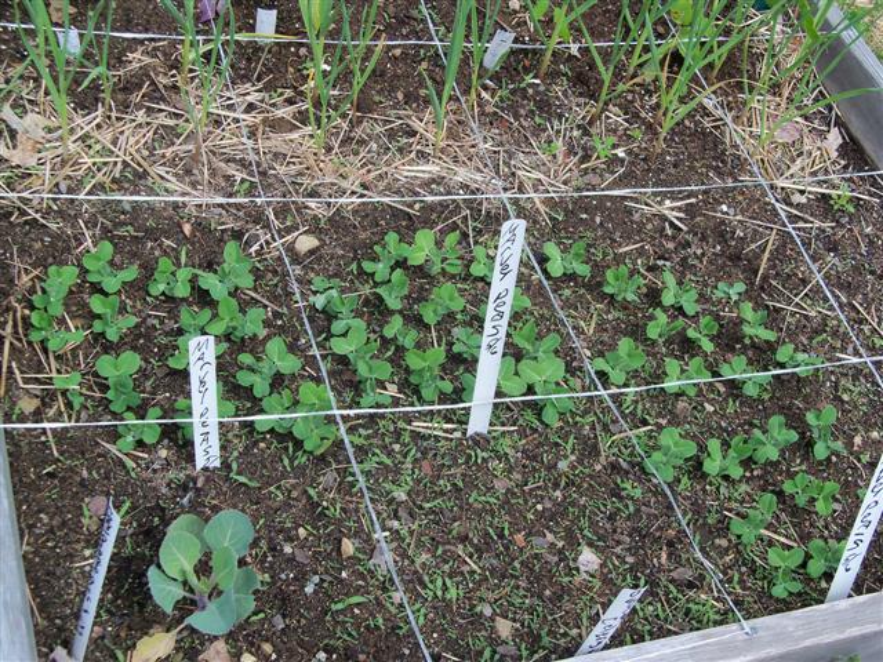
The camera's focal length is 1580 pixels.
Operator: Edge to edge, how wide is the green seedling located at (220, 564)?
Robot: around 0.11 m
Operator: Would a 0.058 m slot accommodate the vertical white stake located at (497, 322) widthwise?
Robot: yes
